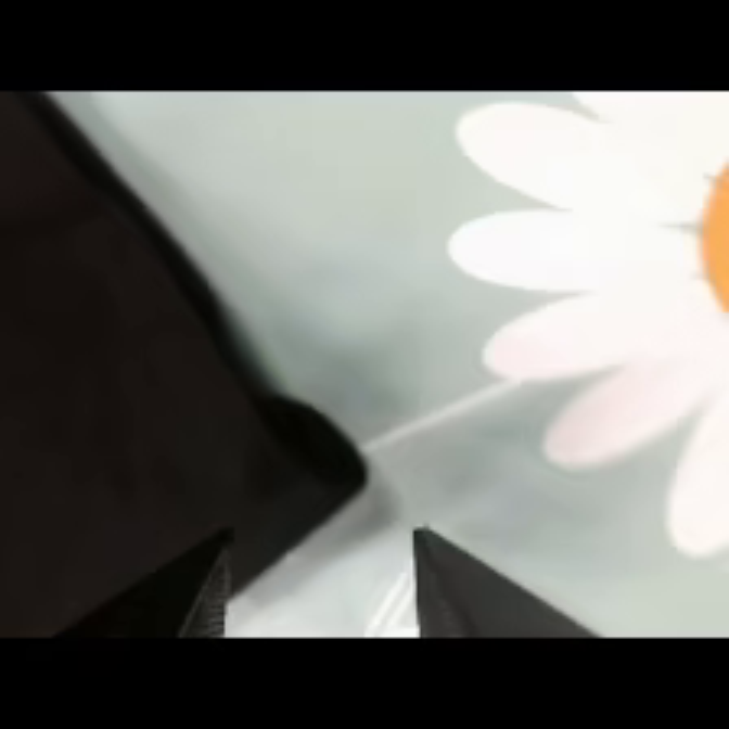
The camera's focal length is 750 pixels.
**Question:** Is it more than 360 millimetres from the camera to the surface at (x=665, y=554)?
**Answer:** nope

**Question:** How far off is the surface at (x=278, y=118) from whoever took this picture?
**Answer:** 157 millimetres

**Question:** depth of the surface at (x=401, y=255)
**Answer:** 157 millimetres

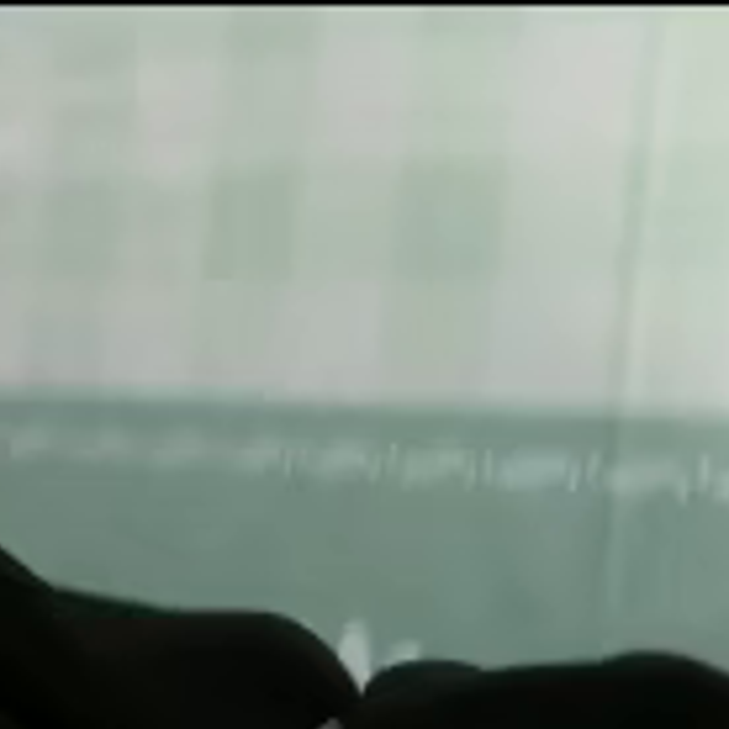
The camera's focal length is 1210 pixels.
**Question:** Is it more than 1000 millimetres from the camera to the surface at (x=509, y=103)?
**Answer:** nope

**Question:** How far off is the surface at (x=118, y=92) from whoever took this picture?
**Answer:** 494 millimetres

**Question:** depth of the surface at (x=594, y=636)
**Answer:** 372 millimetres

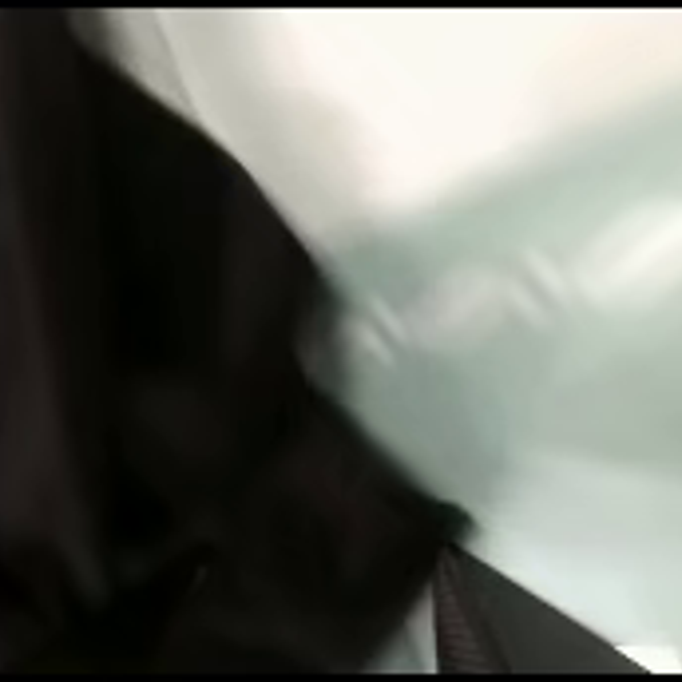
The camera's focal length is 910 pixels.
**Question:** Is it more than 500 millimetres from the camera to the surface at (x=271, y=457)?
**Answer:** nope

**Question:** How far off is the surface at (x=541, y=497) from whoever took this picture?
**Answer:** 175 millimetres

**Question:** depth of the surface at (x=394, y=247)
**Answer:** 176 millimetres

